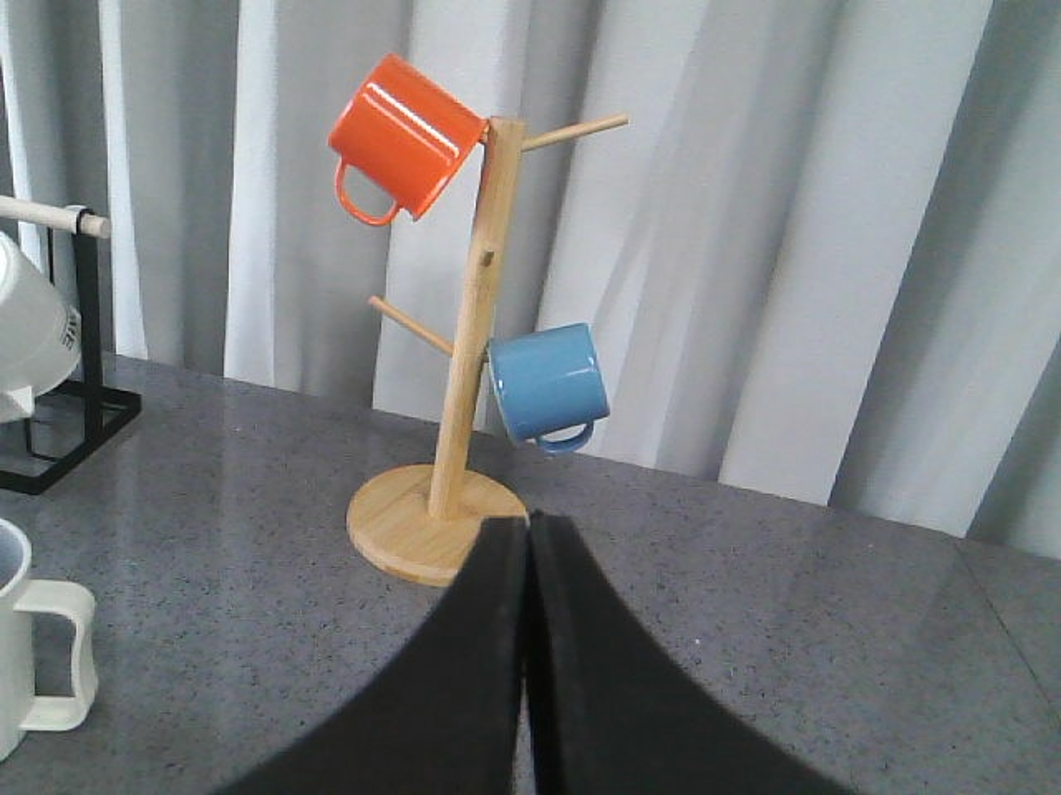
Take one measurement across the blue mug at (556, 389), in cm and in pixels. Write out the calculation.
Physical size ≈ 6.6 cm
Endpoints: (499, 404), (600, 378)
Size in pixels = √((600 − 499)² + (404 − 378)²) = 104 px
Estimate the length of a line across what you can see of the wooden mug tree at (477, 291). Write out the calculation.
Physical size ≈ 29.0 cm
Endpoints: (403, 576), (522, 121)
Size in pixels = √((522 − 403)² + (576 − 121)²) = 470 px
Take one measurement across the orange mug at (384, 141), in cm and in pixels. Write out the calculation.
Physical size ≈ 6.8 cm
Endpoints: (343, 112), (445, 186)
Size in pixels = √((445 − 343)² + (186 − 112)²) = 126 px
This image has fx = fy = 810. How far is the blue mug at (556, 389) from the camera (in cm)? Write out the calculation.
Depth = focal length × physical size / size in pixels = 810 × 6.6 / 104 = 51.4 cm
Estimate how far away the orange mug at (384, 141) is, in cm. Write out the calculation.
Depth = focal length × physical size / size in pixels = 810 × 6.8 / 126 = 43.7 cm
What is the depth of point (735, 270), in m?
0.641
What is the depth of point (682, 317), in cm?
64.6
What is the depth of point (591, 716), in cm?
6.7
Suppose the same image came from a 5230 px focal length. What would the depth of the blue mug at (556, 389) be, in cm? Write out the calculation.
Depth = focal length × physical size / size in pixels = 5230 × 6.6 / 104 = 331.9 cm
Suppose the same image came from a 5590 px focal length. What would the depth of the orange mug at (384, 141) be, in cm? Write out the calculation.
Depth = focal length × physical size / size in pixels = 5590 × 6.8 / 126 = 301.7 cm
